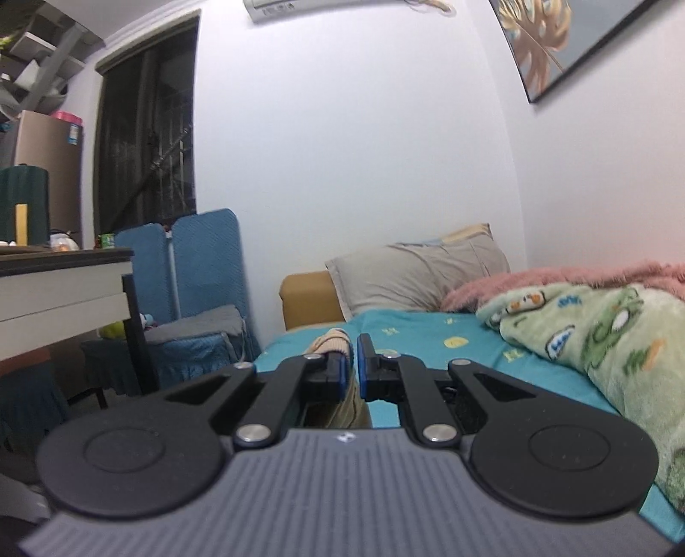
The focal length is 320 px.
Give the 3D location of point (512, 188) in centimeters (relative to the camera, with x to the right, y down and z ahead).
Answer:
(73.8, -36.0, 128.3)

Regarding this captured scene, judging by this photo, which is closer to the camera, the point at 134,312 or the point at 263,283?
the point at 134,312

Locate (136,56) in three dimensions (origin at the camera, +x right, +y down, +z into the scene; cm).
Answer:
(-144.2, -143.4, 143.7)

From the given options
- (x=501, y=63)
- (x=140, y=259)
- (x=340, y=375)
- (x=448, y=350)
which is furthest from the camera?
(x=140, y=259)

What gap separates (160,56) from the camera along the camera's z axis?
1.476m

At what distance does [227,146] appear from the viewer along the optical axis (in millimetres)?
1371

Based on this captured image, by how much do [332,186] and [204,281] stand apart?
28.57 inches

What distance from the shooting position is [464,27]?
1.234m

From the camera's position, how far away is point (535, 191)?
113.3 centimetres

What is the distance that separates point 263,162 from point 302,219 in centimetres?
33.0

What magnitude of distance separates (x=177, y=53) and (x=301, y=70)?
3.165ft

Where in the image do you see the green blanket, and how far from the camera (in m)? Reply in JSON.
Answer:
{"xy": [600, 343], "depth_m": 0.402}

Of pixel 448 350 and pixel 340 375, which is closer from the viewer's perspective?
pixel 340 375

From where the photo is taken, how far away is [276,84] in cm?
132.8

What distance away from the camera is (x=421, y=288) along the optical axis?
1101mm

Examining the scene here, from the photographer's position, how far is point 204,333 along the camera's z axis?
1038 millimetres

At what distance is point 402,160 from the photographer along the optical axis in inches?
51.84

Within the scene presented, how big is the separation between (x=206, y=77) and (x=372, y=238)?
122.7cm
